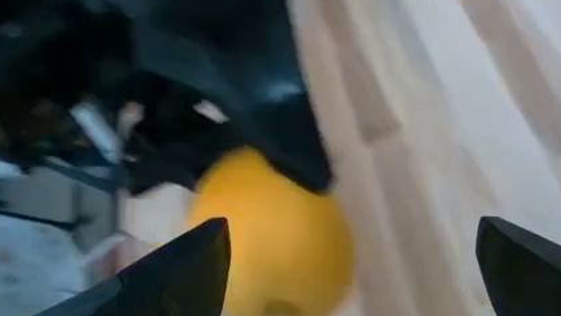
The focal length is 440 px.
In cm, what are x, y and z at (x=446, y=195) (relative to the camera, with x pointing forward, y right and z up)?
(33.1, 13.0, -3.0)

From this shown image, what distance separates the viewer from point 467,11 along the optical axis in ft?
1.23

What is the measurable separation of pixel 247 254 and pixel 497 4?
0.34 m

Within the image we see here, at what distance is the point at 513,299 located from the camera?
0.09 m

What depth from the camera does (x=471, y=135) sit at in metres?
0.34

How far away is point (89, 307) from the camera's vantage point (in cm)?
6.6

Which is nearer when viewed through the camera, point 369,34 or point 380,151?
point 380,151

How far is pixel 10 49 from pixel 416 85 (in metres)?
0.31

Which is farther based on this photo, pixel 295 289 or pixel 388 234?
pixel 388 234

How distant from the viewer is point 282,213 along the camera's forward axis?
13.0cm

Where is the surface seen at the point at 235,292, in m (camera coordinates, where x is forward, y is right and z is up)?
(0.127, -0.013, -0.039)

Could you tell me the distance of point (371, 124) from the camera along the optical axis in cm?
39.8

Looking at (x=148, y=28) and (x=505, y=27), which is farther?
(x=505, y=27)

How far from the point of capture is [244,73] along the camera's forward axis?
145mm

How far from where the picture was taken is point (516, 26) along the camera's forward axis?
1.118 feet

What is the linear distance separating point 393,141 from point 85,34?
0.27 meters

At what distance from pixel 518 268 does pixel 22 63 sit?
0.17 m

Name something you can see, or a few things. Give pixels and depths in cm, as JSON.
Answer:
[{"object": "lemon", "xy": [270, 240], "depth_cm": 12.7}]
